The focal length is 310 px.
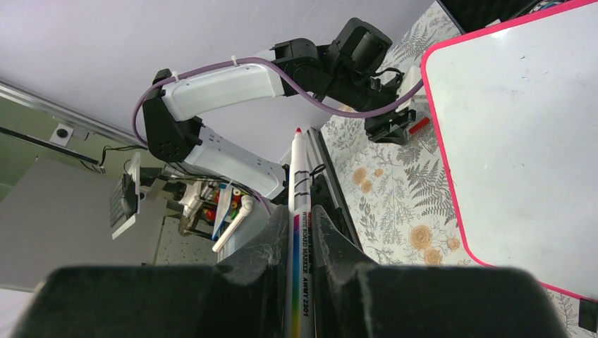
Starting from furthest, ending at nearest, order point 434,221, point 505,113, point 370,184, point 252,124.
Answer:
point 252,124 → point 370,184 → point 434,221 → point 505,113

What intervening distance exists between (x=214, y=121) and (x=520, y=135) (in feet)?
2.51

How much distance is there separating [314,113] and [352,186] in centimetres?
32.5

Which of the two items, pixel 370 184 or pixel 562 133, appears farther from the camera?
pixel 370 184

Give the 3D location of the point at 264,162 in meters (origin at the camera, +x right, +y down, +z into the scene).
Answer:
(-0.075, -0.021, 0.614)

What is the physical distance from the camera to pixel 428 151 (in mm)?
552

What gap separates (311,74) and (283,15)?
36.9 centimetres

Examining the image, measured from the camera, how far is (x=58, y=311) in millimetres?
31

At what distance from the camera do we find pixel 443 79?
313mm

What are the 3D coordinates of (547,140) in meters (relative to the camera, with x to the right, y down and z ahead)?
(0.221, -0.029, 0.271)

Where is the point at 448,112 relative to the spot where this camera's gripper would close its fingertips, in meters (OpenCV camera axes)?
(0.158, -0.083, 0.176)

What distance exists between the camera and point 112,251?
215.7 centimetres

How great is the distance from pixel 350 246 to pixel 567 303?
381 millimetres

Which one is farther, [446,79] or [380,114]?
[380,114]

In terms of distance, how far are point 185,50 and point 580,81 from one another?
741 mm

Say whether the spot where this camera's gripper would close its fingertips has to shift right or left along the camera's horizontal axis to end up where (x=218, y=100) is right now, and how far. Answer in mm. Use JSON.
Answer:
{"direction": "left", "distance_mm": 126}

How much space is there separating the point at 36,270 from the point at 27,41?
5.868 ft

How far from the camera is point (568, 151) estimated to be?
26.2 centimetres

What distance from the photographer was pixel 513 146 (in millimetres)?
294

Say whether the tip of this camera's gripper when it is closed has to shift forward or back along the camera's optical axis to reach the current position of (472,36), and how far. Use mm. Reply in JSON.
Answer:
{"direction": "forward", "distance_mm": 130}

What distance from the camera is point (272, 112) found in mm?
895

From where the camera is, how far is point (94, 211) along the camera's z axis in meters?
2.24

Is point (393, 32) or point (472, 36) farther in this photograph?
point (393, 32)

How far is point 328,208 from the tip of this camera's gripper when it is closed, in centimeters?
56.2

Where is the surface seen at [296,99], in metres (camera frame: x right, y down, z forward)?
(-0.015, -0.210, 0.877)

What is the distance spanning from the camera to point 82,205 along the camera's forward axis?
221.4 cm

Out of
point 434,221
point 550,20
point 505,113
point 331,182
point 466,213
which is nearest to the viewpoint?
point 550,20
